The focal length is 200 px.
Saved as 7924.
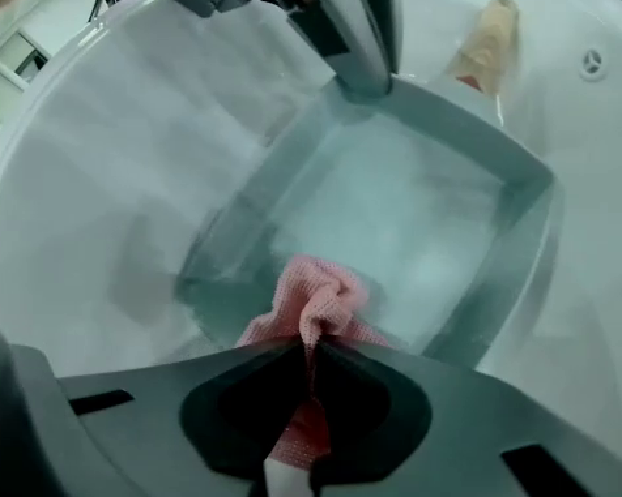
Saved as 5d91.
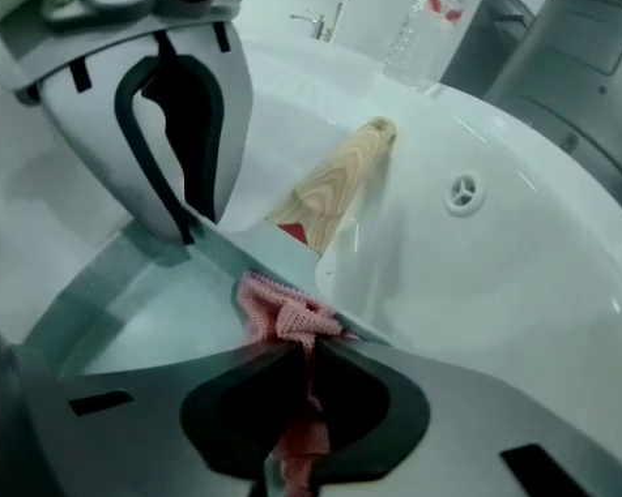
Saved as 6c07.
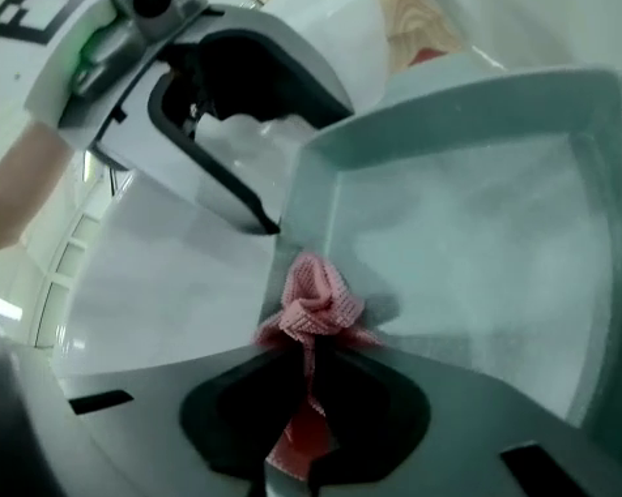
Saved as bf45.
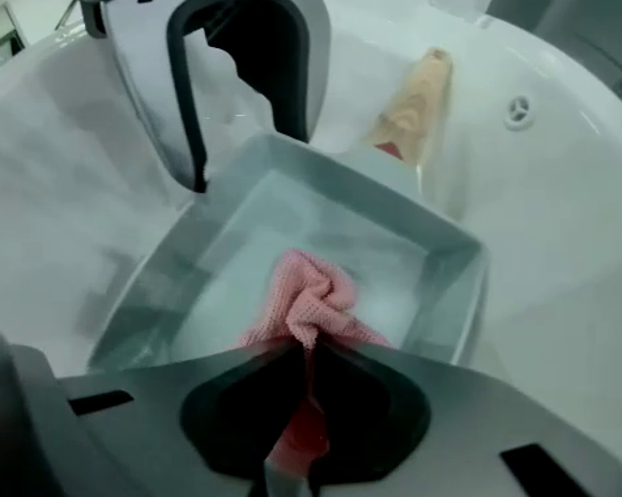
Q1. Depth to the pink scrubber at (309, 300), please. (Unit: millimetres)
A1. The depth is 109 mm.

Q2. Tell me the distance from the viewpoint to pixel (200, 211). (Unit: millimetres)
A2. The camera is 117 mm from pixel (200, 211).

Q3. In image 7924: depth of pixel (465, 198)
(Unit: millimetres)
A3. Estimated at 110 mm.

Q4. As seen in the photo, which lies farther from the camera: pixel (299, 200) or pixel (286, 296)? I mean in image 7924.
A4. Pixel (299, 200).

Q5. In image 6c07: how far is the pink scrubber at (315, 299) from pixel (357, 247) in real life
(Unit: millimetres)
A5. About 39 mm.

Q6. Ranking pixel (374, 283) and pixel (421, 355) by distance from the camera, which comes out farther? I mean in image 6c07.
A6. I think pixel (374, 283).

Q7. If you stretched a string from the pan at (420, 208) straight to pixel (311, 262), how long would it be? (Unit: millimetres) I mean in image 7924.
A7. approx 79 mm

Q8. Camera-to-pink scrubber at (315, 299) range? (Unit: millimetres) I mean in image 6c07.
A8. Roughly 115 mm from the viewpoint.

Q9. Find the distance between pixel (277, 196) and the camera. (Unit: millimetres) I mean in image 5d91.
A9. The camera is 169 mm from pixel (277, 196).

